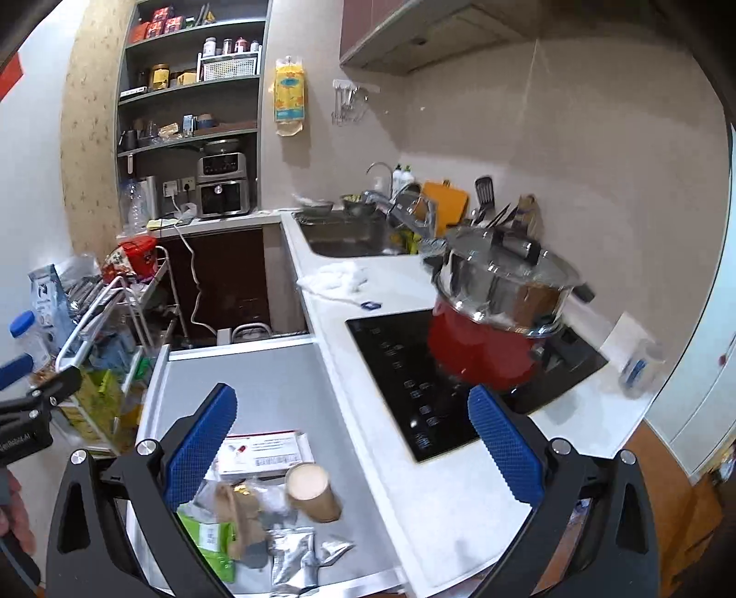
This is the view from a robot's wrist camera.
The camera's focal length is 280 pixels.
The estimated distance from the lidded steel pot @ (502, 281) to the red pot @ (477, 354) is 105 millimeters.
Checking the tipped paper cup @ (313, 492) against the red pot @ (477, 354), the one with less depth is the tipped paper cup.
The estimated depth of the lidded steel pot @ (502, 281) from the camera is 296 millimeters.
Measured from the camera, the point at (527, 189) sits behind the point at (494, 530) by 457 millimeters.
